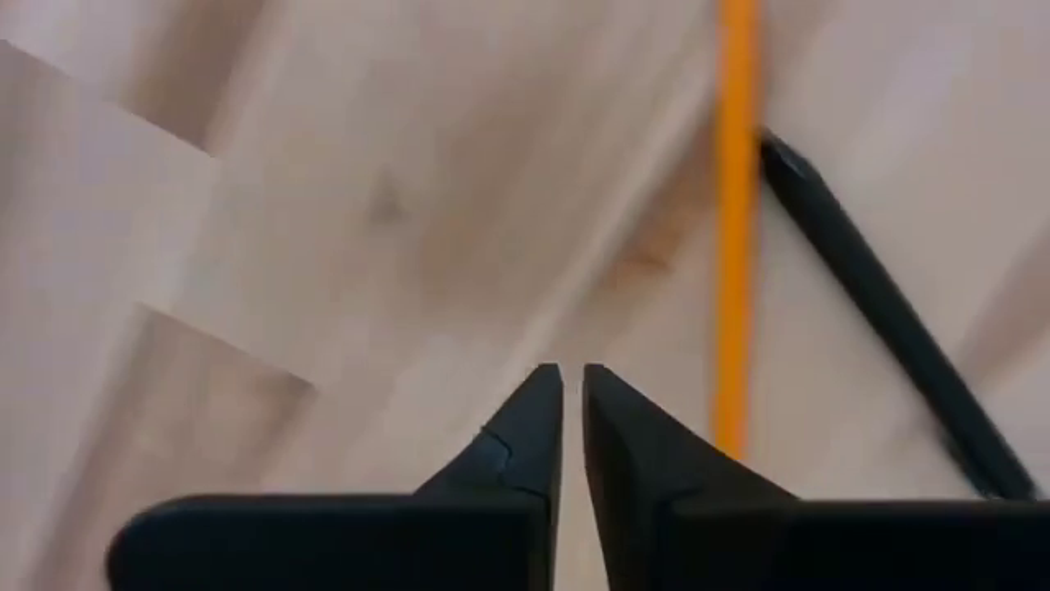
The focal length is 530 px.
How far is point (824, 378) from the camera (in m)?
0.143
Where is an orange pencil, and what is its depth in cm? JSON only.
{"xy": [739, 138], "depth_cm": 11.9}
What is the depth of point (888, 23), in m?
0.117
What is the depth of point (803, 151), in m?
0.124
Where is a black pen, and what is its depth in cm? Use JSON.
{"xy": [981, 452], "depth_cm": 14.8}
